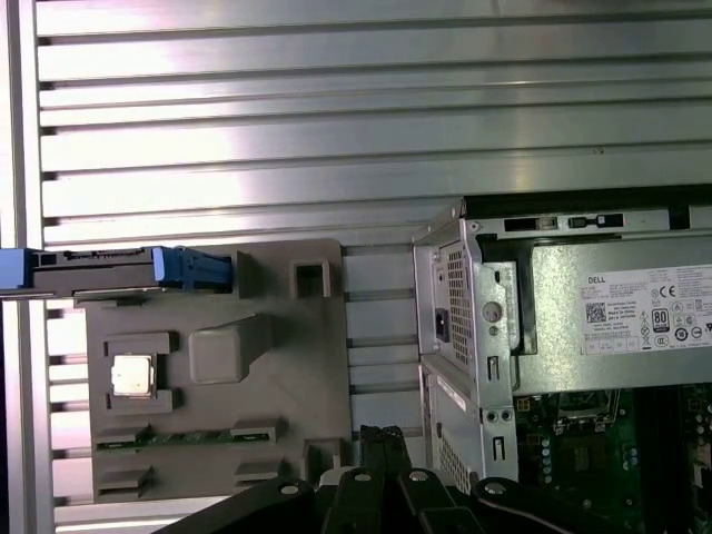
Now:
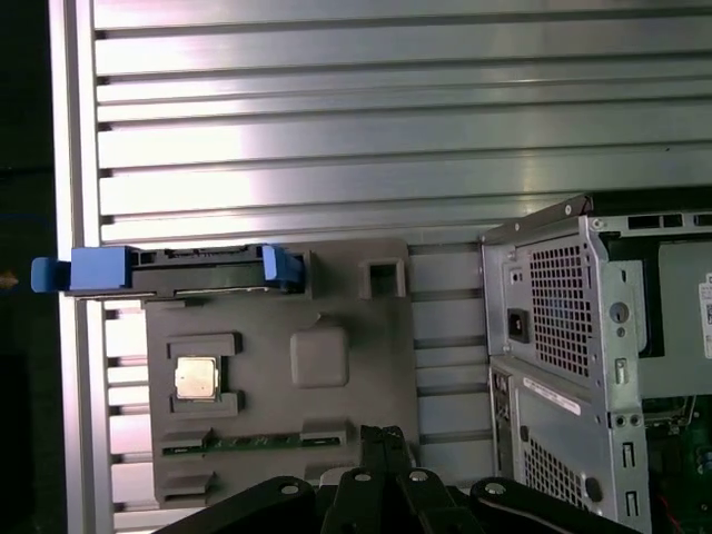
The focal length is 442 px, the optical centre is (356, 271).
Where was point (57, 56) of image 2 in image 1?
[0, 61]
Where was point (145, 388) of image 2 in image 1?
[85, 386]
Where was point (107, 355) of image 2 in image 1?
[49, 353]
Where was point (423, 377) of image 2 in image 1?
[356, 375]
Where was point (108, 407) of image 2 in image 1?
[49, 404]
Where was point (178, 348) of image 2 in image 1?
[115, 347]
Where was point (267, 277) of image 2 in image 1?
[157, 278]
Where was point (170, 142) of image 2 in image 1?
[112, 147]
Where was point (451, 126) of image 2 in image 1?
[385, 130]
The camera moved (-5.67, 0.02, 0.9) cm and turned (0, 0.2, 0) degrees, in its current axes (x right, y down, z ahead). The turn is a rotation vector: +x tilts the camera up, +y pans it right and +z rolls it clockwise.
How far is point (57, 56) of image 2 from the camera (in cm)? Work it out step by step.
Same point in image 1: (0, 61)
Lens distortion: small
Corrected for the turn = (0, 61) rotated by (0, -0.2, 0) degrees = (-3, 60)
Parallax in x = -3 - 57 = -60 px
Pixels from centre = -3 - 356 = -359 px
Depth = (focal length * move right - pixels from centre * move ahead) / parallax = (442 * (-5.67) - (-359) * 0.9) / (-60) = (-2506.14 - (-323.1)) / (-60) = -2183.04 / (-60) = 36.4 cm
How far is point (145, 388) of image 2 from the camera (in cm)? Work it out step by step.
Same point in image 1: (85, 386)
Lens distortion: small
Corrected for the turn = (85, 386) rotated by (0, -0.2, 0) degrees = (83, 386)
Parallax in x = 83 - 145 = -62 px
Pixels from centre = 83 - 356 = -273 px
Depth = (focal length * move right - pixels from centre * move ahead) / parallax = (442 * (-5.67) - (-273) * 0.9) / (-62) = (-2506.14 - (-245.7)) / (-62) = -2260.44 / (-62) = 36.5 cm
